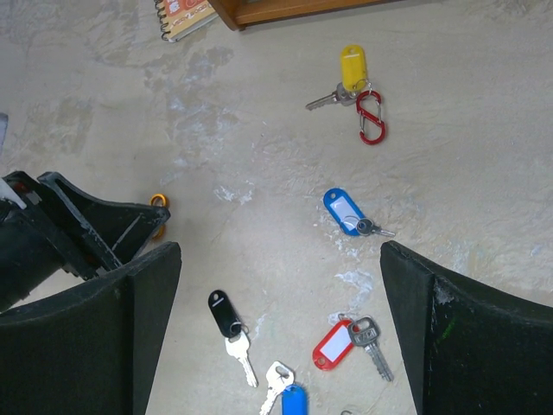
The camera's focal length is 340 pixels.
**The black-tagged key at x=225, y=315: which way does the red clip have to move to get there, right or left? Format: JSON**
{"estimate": "left"}

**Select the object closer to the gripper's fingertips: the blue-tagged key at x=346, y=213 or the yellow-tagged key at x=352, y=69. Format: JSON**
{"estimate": "blue-tagged key"}

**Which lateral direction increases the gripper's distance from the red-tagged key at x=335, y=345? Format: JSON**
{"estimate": "left"}

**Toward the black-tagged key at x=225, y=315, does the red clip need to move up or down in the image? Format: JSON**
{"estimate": "down"}

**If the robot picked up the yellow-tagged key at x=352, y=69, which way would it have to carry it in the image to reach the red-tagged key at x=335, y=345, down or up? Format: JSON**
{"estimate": "down"}

